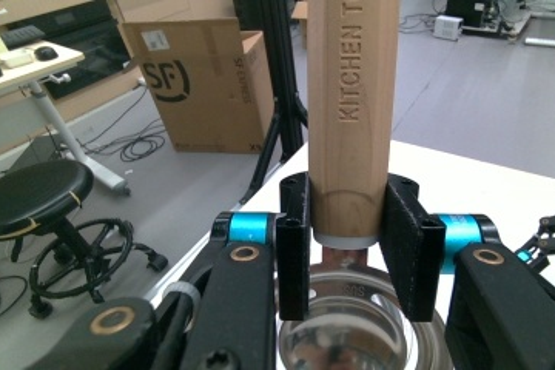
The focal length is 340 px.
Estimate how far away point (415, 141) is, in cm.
171.0
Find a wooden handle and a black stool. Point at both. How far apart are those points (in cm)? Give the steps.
Wooden handle: pixel (352, 25), depth ≈ 8.4 cm
Black stool: pixel (34, 196), depth ≈ 89.6 cm
Difference in the image plane ≈ 76.5 cm
Depth difference = 89.6 - 8.4 = 81.2 cm
Distance = sqrt(difference in the image plane^2 + depth difference^2) = sqrt(76.5^2 + 81.2^2) = 111.6 cm
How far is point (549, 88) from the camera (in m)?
2.04
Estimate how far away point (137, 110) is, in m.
2.15
